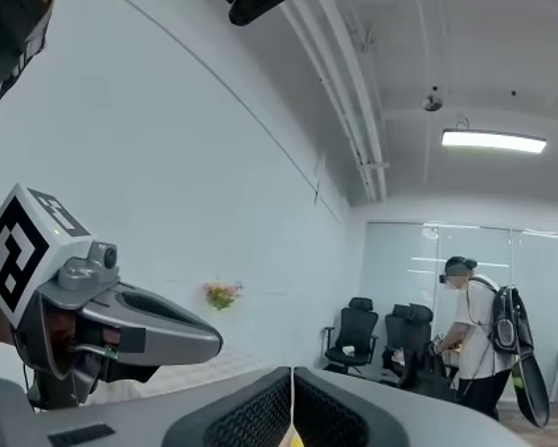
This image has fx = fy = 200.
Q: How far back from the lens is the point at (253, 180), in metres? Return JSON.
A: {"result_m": 1.294}
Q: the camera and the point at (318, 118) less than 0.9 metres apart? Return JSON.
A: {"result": false}
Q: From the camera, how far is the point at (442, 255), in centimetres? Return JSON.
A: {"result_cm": 218.1}
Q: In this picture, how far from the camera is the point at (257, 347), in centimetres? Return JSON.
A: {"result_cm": 118.4}
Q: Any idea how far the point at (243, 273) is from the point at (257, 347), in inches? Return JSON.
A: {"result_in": 21.3}
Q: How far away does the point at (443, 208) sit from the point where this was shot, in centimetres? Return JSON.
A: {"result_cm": 236.7}
